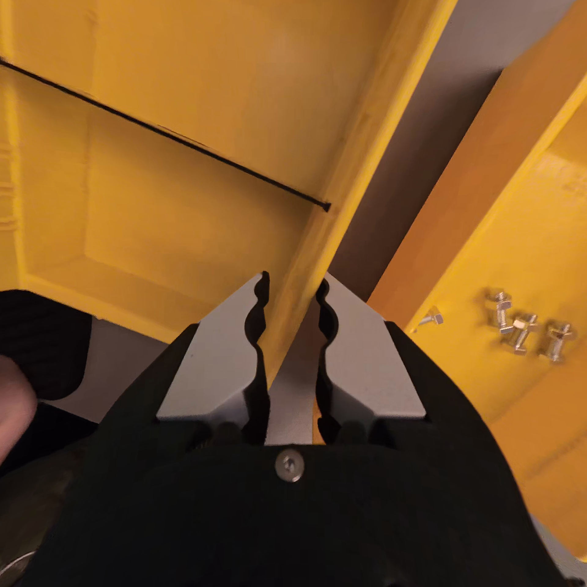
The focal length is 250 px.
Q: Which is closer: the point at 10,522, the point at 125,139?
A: The point at 125,139.
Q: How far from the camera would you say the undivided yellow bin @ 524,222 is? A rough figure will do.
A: 19 cm.
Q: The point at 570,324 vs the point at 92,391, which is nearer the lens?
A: The point at 570,324.
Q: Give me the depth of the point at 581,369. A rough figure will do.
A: 21 cm.
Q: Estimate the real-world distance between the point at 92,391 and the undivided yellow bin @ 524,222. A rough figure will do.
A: 48 cm.
